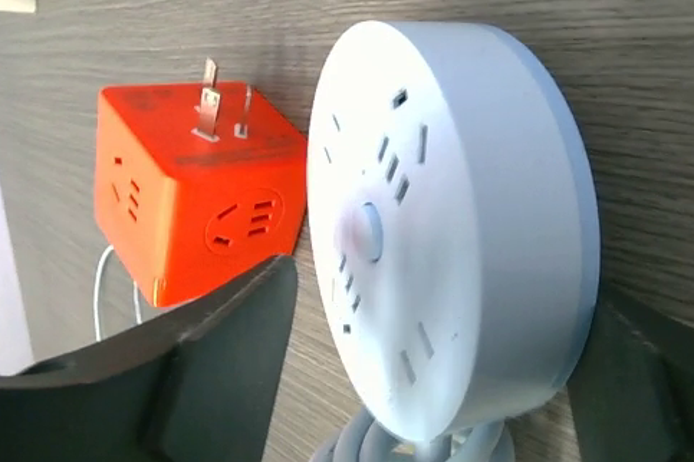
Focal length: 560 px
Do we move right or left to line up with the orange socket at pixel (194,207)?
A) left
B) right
A) left
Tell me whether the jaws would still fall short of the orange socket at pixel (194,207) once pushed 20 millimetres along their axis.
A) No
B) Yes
B) Yes
